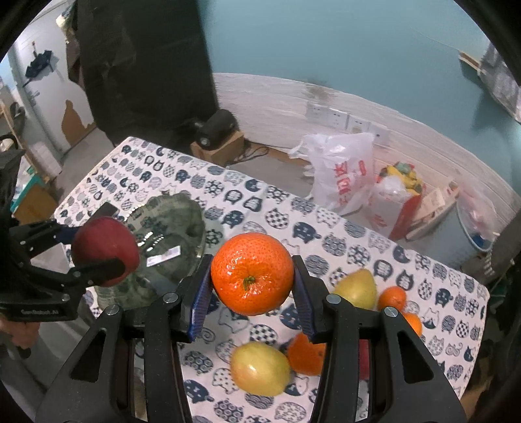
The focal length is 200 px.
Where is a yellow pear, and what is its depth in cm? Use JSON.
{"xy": [357, 287], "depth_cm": 22.3}
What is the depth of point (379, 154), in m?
0.655
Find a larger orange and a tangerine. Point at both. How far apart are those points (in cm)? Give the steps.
Larger orange: pixel (252, 267), depth ≈ 9.3 cm
Tangerine: pixel (395, 295), depth ≈ 21.6 cm
Offset in the image plane ≈ 22.8 cm
Depth offset = 21.6 − 9.3 = 12.3 cm
Distance = √(offset in the image plane² + depth offset²) = √(22.8² + 12.3²) = 25.9 cm
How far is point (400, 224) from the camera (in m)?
0.557
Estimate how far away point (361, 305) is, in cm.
21.1
